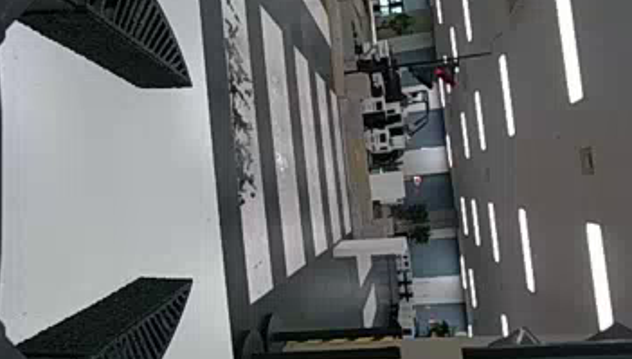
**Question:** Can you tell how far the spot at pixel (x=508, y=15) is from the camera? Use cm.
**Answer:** 556.3 centimeters

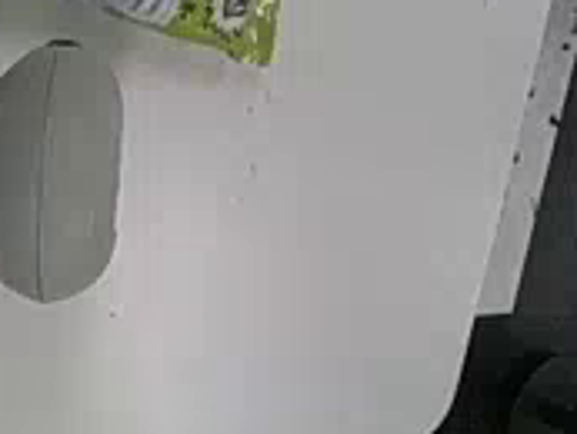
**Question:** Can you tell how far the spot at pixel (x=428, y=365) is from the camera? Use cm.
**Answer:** 51.0 centimeters

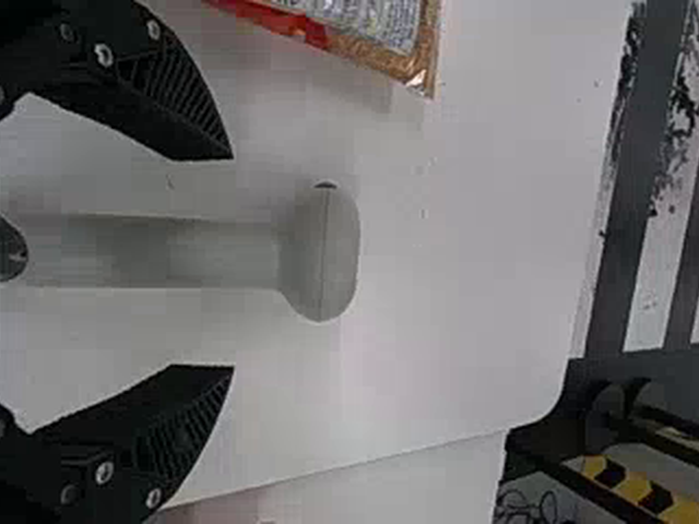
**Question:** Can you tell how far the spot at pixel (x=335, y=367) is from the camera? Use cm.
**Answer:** 31.0 centimeters

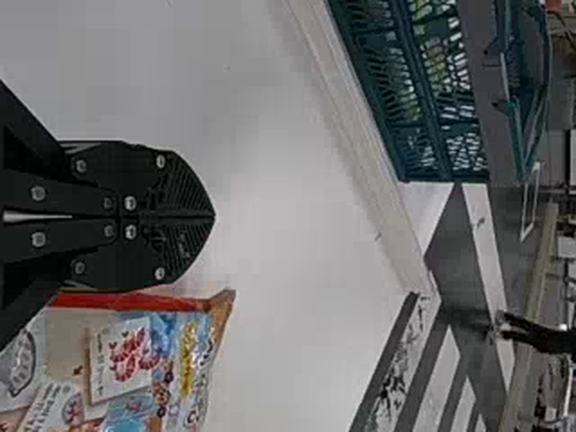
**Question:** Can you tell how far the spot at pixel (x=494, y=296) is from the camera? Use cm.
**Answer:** 421.4 centimeters

